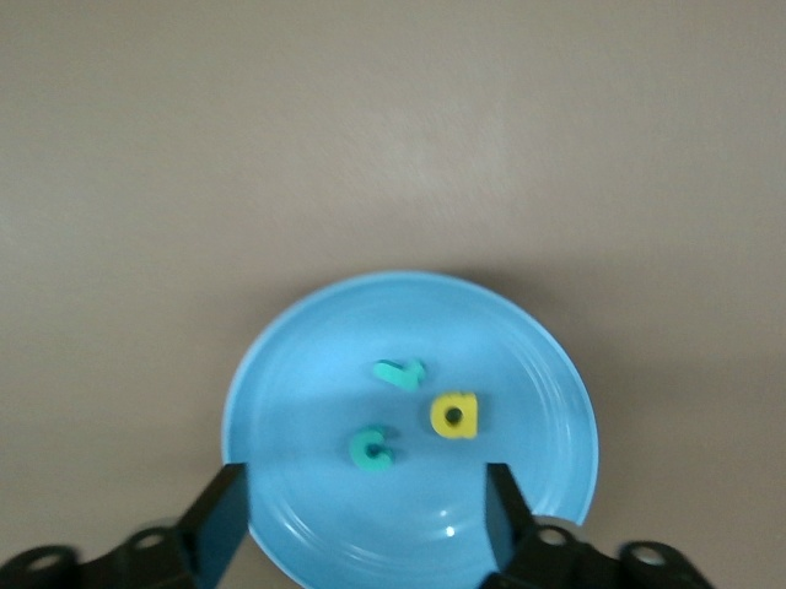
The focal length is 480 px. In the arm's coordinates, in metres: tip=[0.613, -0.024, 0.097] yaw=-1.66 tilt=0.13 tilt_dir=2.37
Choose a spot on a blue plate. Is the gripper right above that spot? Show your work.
Blue plate: at (515, 368)
Where the gripper would land: (392, 379)
Error right in the picture: about 0.066 m
Error up in the picture: about 0.007 m
Picture right, in the arm's axes = (cos(yaw), sin(yaw)) = (cos(-1.66), sin(-1.66)) = (-0.089, -0.996)
Picture up, in the arm's axes = (-sin(yaw), cos(yaw)) = (0.996, -0.089)
Move = error right * picture right + error up * picture up = 0.066 * (-0.089, -0.996) + 0.007 * (0.996, -0.089) = (0.001, -0.066) m
New position = tip + move = (0.613, -0.024) + (0.001, -0.066) = (0.614, -0.090) m
Distance to move = sqrt(0.001^2 + (-0.066)^2) = 0.066 m
Lined up (within 0.02 m)? 0.066 >= 0.02, so no
